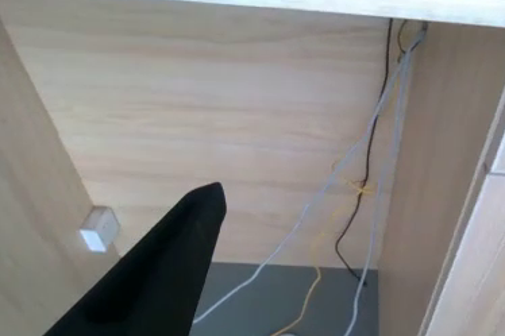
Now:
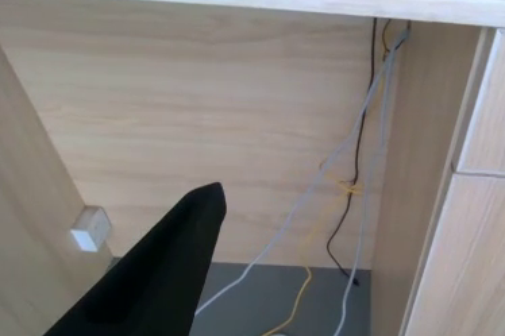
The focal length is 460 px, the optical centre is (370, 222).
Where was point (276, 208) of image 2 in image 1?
[285, 208]
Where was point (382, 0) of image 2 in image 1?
[433, 4]
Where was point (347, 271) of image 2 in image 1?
[356, 272]
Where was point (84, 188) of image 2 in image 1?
[93, 188]
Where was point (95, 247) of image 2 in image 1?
[103, 247]
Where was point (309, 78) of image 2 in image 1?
[322, 80]
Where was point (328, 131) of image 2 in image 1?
[339, 132]
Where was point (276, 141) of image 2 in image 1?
[287, 141]
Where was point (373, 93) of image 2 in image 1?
[387, 94]
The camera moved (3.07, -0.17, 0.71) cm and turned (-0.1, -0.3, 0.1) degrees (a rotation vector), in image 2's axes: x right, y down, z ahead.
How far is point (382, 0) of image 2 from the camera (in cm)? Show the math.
Same point in image 1: (433, 4)
Lens distortion: small
Without the rotation = (433, 4) rotated by (0.1, 0.3, -0.1) degrees = (435, 3)
Parallax in x = 435 - 382 = 53 px
Pixels from centre = 435 - 370 = 65 px
Depth = (focal length · move right - pixels from centre · move ahead) / parallax = (460 · 3.07 - 65 · 0.71) / 53 = (1412.2 - 46.15) / 53 = 1366.05 / 53 = 25.8 cm
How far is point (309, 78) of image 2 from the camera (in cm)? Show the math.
Same point in image 1: (322, 80)
Lens distortion: small
Without the rotation = (322, 80) rotated by (0.1, 0.3, -0.1) degrees = (324, 79)
Parallax in x = 324 - 309 = 15 px
Pixels from centre = 324 - 370 = -46 px
Depth = (focal length · move right - pixels from centre · move ahead) / parallax = (460 · 3.07 - (-46) · 0.71) / 15 = (1412.2 - (-32.66)) / 15 = 1444.86 / 15 = 96.3 cm
